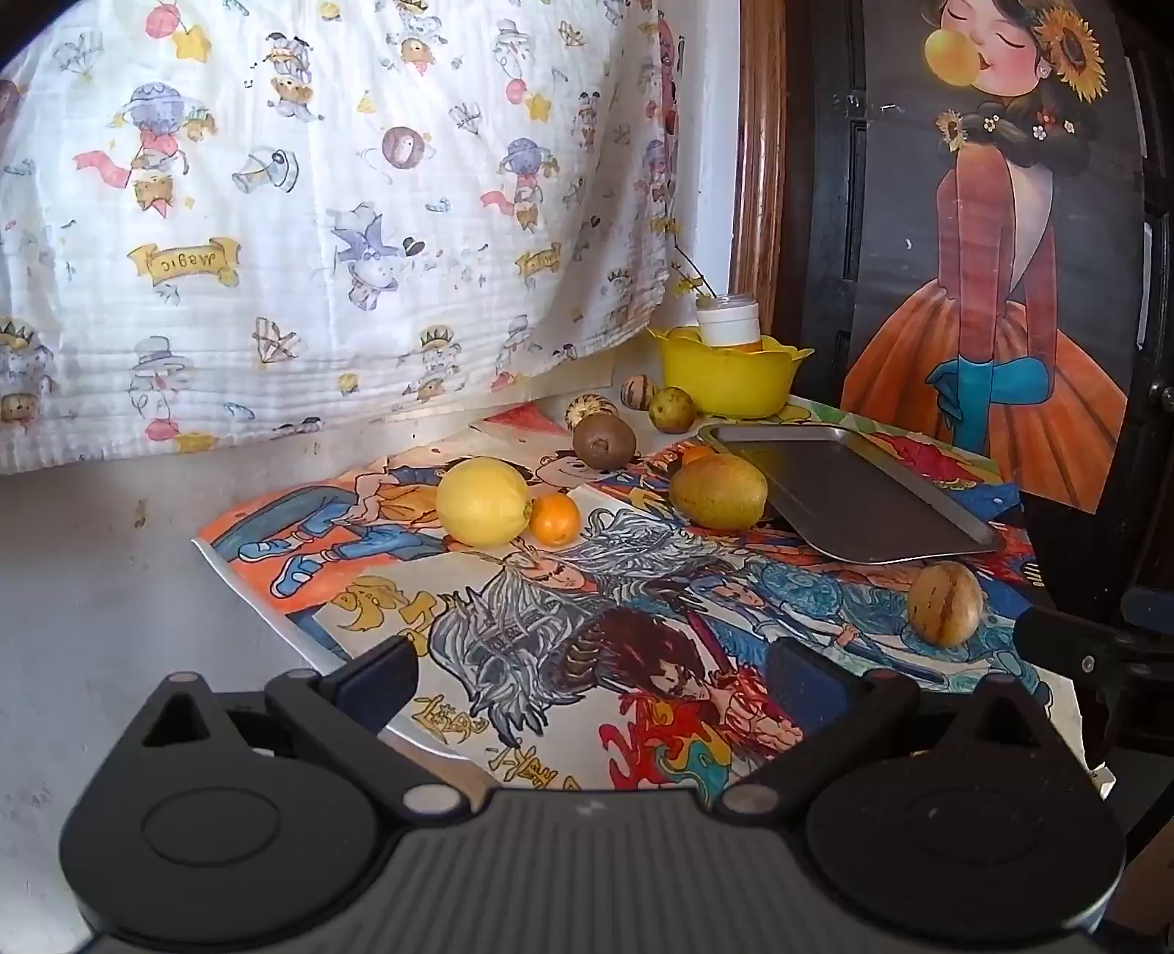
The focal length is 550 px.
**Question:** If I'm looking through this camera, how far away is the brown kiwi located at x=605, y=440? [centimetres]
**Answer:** It's about 46 cm away.

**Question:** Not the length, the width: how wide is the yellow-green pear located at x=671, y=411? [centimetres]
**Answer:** About 5 cm, judging by the image.

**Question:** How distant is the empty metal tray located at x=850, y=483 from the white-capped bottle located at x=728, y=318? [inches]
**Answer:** 11 in or so.

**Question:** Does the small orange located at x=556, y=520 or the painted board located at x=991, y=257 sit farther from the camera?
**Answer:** The painted board, I'd say.

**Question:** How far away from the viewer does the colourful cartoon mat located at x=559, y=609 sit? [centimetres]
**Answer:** Maybe 28 cm.

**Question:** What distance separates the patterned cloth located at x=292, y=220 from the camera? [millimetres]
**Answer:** Estimated at 269 mm.

